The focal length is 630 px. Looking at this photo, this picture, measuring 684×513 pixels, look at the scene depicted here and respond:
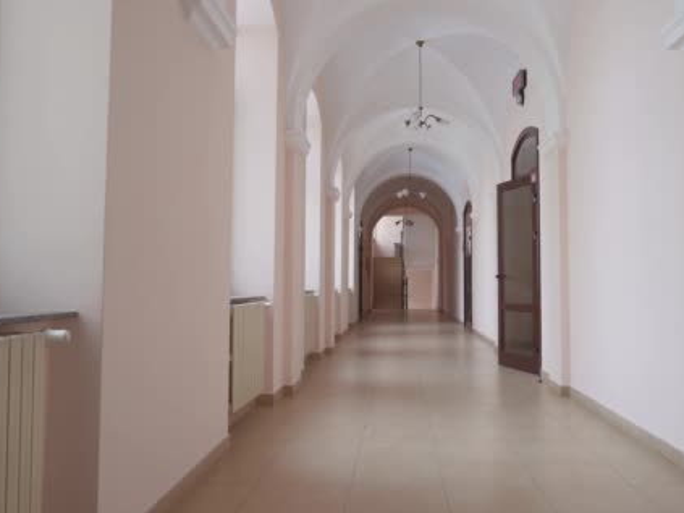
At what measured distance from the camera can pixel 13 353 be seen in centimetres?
197

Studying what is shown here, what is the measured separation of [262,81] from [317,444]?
3.23 metres

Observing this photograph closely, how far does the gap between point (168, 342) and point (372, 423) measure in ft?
8.19

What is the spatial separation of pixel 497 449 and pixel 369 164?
12.2 meters

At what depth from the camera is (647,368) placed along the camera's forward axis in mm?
4222

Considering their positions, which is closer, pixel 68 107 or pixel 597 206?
pixel 68 107

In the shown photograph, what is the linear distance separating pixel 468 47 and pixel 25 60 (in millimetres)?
7225

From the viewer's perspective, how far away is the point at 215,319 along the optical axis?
386 centimetres

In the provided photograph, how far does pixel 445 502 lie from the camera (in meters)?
3.22

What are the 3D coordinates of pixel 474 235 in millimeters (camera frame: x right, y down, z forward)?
(2950, -466, 13731)

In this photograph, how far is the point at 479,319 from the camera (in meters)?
13.3

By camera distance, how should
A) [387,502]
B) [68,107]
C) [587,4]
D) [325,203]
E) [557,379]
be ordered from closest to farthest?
[68,107] < [387,502] < [587,4] < [557,379] < [325,203]

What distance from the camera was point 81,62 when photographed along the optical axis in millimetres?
2437

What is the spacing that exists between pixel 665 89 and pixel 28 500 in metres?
4.06

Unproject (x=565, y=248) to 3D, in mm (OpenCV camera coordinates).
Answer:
(2317, -83, 6348)

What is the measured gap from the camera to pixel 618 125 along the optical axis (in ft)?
15.7

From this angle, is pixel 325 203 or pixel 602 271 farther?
pixel 325 203

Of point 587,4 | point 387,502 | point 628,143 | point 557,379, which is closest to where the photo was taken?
point 387,502

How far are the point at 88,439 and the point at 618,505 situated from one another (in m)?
2.51

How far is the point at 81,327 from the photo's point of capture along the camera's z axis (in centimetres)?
238

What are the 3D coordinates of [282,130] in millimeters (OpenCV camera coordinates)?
(-566, -1209, 6052)

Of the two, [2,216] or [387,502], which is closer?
[2,216]

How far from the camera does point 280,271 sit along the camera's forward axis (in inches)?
238
